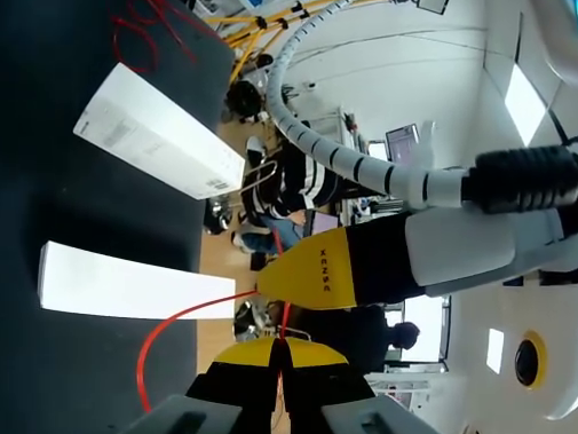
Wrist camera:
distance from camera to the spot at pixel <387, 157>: 2.33 meters
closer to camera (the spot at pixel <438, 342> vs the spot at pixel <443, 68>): The spot at pixel <438, 342>
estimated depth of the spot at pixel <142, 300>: 0.21 meters
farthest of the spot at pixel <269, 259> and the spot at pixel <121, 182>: The spot at pixel <269, 259>
